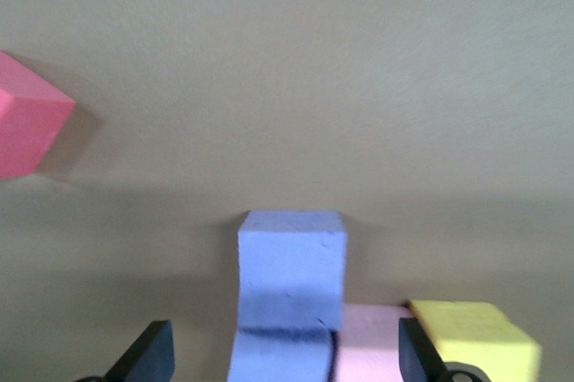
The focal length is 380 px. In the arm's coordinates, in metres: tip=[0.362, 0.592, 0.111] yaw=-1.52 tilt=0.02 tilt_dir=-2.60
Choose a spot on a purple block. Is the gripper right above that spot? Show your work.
Purple block: at (290, 281)
Spot straight below the gripper: (291, 275)
Gap right in the image ≈ 0.000 m
Gap up in the image ≈ -0.004 m
Image right, in the arm's axes = (cos(yaw), sin(yaw)) = (cos(-1.52), sin(-1.52)) = (0.051, -0.999)
Image up, in the arm's axes = (-sin(yaw), cos(yaw)) = (0.999, 0.051)
Move = gap right * image right + gap up * image up = 0.000 * (0.051, -0.999) + (-0.004) * (0.999, 0.051) = (-0.004, 0.000) m
Target = tip + move = (0.362, 0.592) + (-0.004, 0.000) = (0.358, 0.592) m
Length of the move = sqrt((-0.004)^2 + 0.000^2) = 0.004 m
Lined up (within 0.02 m)? 0.004 < 0.02, so yes
